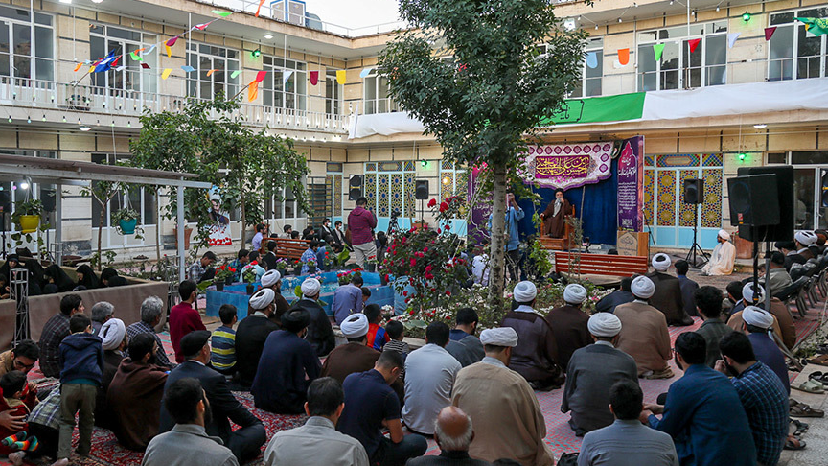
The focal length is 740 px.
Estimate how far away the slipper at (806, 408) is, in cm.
662.5
